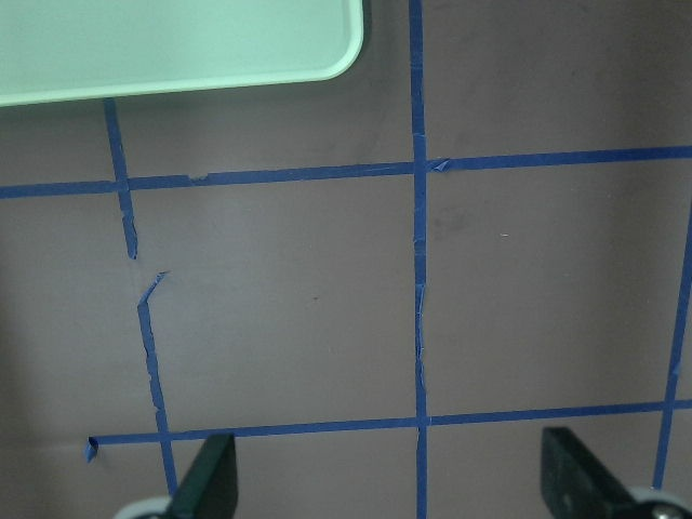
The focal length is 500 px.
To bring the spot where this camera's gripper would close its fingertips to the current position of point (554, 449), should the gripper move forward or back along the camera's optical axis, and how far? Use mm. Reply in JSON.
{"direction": "back", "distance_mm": 24}

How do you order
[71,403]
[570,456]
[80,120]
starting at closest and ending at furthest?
[570,456], [80,120], [71,403]

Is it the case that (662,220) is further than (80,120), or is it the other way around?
(662,220)

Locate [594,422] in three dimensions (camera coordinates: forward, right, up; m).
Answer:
(0.479, 0.236, -0.154)

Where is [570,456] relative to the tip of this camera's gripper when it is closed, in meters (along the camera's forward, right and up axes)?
(-0.034, 0.044, 0.008)

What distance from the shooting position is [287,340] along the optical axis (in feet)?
1.47

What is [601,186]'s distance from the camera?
1.370 feet

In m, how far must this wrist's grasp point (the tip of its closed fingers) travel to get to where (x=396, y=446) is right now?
0.34

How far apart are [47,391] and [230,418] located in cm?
16.7

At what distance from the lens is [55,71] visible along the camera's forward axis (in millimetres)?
379

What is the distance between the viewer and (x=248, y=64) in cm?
38.2

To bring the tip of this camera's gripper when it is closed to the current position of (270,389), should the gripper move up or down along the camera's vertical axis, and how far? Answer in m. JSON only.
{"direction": "down", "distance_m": 0.060}

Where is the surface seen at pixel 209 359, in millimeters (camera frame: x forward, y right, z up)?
(450, -124, -88)

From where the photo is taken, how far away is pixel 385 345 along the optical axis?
0.45m

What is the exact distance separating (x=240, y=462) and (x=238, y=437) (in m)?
0.03

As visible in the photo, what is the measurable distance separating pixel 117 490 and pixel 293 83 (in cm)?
41.5

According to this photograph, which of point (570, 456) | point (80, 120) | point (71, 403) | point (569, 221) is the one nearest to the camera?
point (570, 456)

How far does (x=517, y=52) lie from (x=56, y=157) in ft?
1.22

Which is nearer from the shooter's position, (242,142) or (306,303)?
(242,142)

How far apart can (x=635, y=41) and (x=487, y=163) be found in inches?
5.67

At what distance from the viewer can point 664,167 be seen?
1.359ft

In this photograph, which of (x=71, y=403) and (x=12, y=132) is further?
(x=71, y=403)

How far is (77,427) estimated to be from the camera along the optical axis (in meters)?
0.47

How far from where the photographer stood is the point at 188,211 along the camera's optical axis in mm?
413

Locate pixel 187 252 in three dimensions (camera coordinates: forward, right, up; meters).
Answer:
(0.423, -0.135, 0.007)

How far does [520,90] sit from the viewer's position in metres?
0.40

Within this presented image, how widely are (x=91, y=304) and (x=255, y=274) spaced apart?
0.14 meters
